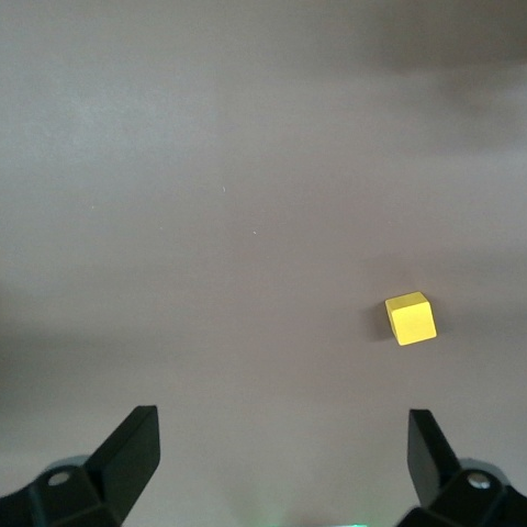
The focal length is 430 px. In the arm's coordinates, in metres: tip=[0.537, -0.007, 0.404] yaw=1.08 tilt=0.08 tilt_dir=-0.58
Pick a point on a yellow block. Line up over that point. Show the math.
Yellow block: pixel (408, 312)
Spot straight below the gripper: (306, 252)
Error right in the picture ≈ 0.127 m
Error up in the picture ≈ -0.069 m
Picture right, in the arm's axes = (cos(yaw), sin(yaw)) = (cos(1.08), sin(1.08)) = (0.471, 0.882)
Picture up, in the arm's axes = (-sin(yaw), cos(yaw)) = (-0.882, 0.471)
Move = error right × picture right + error up × picture up = 0.127 × (0.471, 0.882) + (-0.069) × (-0.882, 0.471) = (0.121, 0.080) m
New position = tip + move = (0.537, -0.007) + (0.121, 0.080) = (0.658, 0.073) m
Distance to move = √(0.121² + 0.080²) = 0.145 m
Lined up already (within 0.02 m)? 0.145 ≥ 0.02, so no
